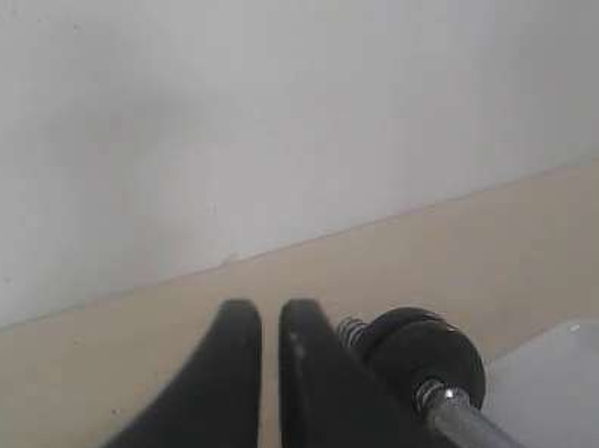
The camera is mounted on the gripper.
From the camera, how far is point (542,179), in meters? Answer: Approx. 0.915 m
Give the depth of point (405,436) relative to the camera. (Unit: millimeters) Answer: Approx. 82 mm
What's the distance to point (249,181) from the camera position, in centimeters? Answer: Approx. 72.8 cm
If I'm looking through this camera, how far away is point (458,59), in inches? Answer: Approx. 30.9 in
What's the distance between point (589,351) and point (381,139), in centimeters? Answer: Approx. 30.3 cm
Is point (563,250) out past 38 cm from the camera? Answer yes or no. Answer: Yes
